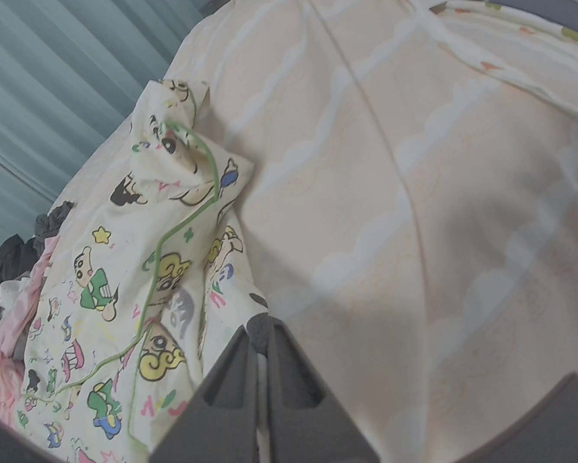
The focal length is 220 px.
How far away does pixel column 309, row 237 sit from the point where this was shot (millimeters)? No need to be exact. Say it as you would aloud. one hundred nineteen millimetres
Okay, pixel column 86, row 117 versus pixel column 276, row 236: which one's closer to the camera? pixel column 276, row 236
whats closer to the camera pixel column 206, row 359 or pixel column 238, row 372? pixel column 238, row 372
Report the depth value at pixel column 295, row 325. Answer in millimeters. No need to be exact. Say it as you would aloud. one hundred three millimetres
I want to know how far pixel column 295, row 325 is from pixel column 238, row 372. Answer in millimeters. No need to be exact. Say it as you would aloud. forty-two millimetres
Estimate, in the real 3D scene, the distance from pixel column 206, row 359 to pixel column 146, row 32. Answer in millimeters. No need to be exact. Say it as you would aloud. one thousand five hundred forty-three millimetres
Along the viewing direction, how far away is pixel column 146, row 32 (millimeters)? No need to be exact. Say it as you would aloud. seven hundred ninety-three millimetres
